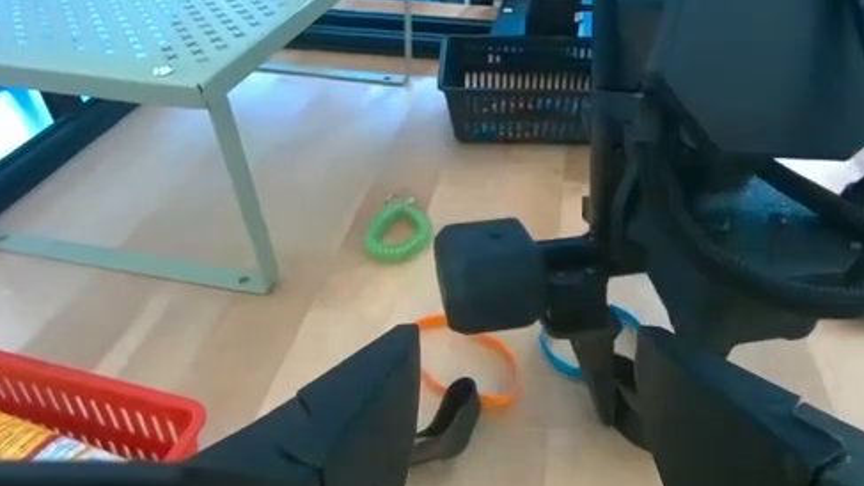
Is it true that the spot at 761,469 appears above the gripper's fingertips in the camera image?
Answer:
No.
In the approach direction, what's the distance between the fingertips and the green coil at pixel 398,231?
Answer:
27.1 cm.
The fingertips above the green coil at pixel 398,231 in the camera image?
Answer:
No.
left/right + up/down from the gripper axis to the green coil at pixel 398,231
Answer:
Left 6.2 cm, down 6.3 cm.
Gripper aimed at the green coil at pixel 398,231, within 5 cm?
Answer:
No.
